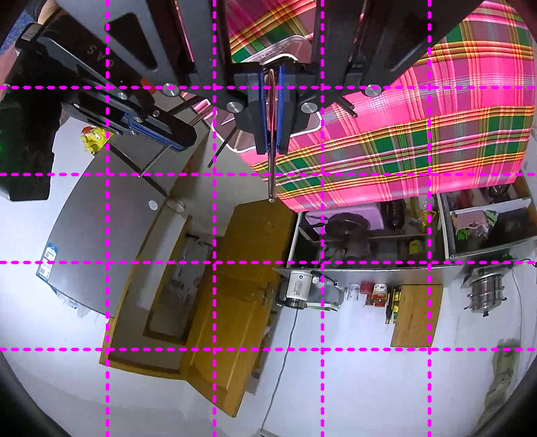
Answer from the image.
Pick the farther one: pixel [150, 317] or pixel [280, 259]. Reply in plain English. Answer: Out of pixel [150, 317] and pixel [280, 259], the one further from the camera is pixel [150, 317].
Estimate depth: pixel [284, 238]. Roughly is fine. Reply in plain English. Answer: The estimated depth of pixel [284, 238] from the camera is 163cm.
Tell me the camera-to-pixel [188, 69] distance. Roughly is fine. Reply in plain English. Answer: Looking through the camera, pixel [188, 69] is about 6cm away.
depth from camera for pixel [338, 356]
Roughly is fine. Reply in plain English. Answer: Along the camera's viewing axis, pixel [338, 356] is 113cm out.
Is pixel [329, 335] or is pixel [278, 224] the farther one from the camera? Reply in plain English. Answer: Comparing how far pixel [329, 335] and pixel [278, 224] are from the camera, the farther is pixel [278, 224].
